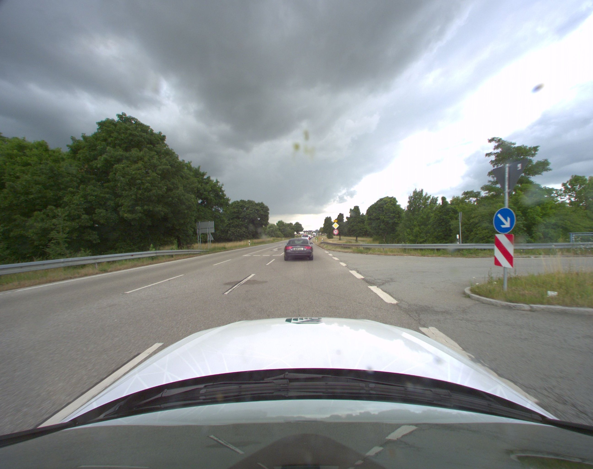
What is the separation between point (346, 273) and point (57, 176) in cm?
1954

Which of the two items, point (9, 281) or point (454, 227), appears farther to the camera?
point (454, 227)

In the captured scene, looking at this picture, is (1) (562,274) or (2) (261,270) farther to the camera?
(2) (261,270)

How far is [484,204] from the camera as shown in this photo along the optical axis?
21453 millimetres

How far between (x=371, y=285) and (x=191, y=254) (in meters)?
16.5

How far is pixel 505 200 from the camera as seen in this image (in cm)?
1916

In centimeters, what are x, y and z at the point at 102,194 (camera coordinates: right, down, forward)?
(-1462, -281, 1639)

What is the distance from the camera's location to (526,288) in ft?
16.5

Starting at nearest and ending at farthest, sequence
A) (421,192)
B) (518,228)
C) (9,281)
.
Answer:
1. (9,281)
2. (518,228)
3. (421,192)

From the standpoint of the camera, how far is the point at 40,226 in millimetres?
15424

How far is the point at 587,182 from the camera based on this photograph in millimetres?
27062

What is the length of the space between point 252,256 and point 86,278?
381 inches

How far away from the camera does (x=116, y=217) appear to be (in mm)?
15998

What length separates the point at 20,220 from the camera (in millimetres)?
14714

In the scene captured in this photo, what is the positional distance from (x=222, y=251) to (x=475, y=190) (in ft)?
92.1

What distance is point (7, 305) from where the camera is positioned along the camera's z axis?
511cm

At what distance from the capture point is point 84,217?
14.4 metres

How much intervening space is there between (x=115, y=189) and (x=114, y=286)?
44.6 ft

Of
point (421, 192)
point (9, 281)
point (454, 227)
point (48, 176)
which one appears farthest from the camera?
point (421, 192)

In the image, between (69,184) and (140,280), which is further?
(69,184)

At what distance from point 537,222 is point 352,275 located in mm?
15462

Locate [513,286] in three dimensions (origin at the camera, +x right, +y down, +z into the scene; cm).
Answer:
(506, 125, 528)

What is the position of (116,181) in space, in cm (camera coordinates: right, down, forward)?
(-1363, -381, 1646)
